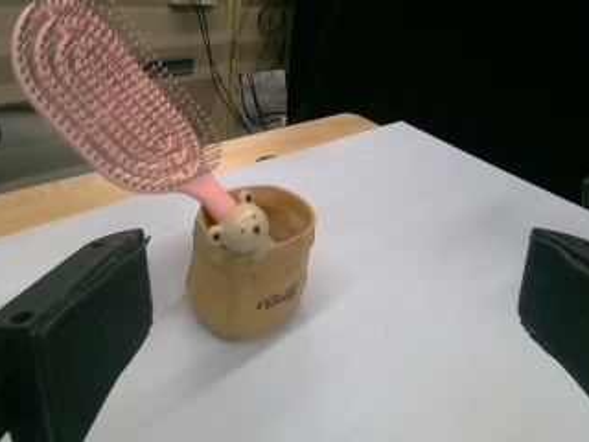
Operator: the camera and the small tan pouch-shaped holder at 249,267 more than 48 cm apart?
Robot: no
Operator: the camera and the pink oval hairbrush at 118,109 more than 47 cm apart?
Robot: no
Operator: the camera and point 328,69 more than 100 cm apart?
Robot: yes
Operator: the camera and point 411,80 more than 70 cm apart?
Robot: yes
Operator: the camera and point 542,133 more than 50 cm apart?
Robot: yes
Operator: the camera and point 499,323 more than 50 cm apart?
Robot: no
